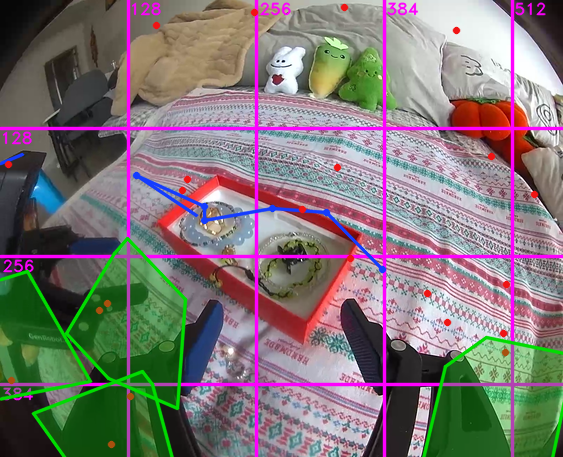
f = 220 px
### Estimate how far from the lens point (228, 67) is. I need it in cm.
58.4 cm

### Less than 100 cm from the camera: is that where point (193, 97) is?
yes

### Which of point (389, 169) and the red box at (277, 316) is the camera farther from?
point (389, 169)

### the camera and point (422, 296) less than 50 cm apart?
yes

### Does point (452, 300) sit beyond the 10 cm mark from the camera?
yes

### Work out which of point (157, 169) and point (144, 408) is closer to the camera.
point (144, 408)

